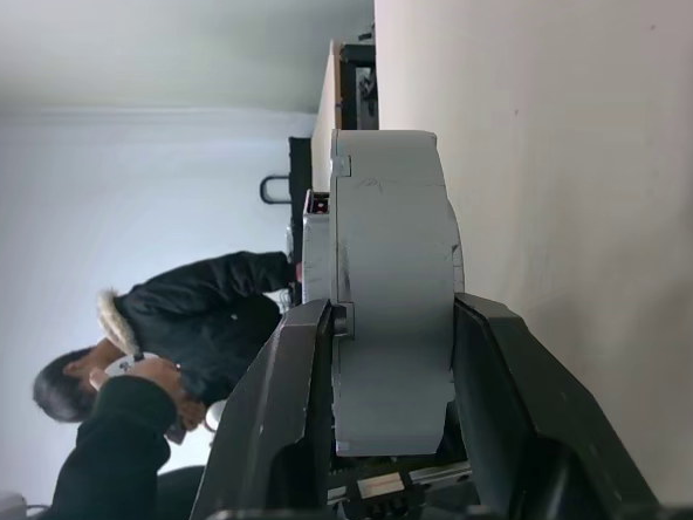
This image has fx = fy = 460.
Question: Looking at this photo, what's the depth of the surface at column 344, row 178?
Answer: 10.6 cm

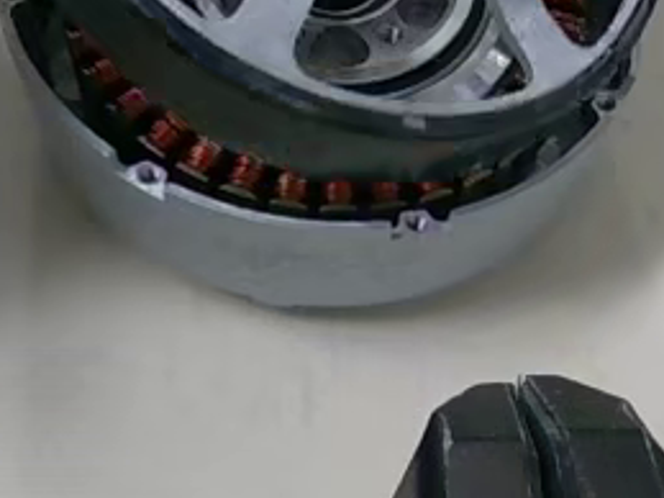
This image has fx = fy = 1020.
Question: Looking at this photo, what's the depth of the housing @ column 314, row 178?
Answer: 12.8 cm

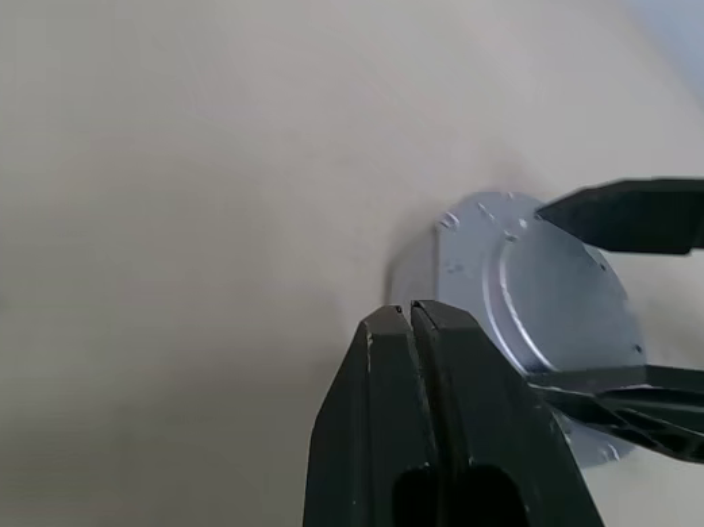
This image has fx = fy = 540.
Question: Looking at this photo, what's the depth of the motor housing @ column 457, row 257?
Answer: 16.3 cm

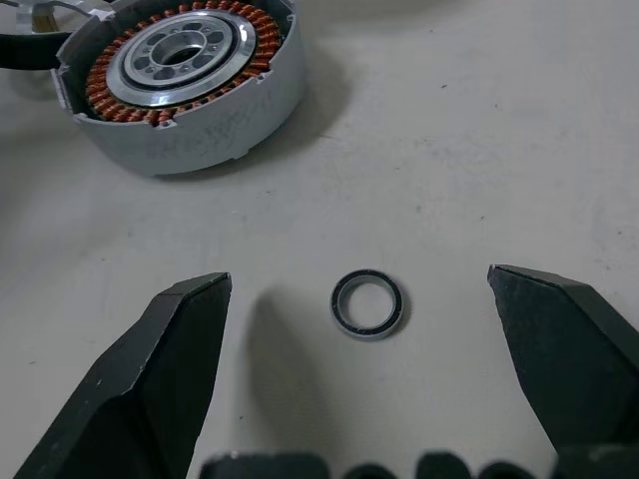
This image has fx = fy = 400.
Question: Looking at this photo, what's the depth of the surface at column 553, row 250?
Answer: 11.5 cm

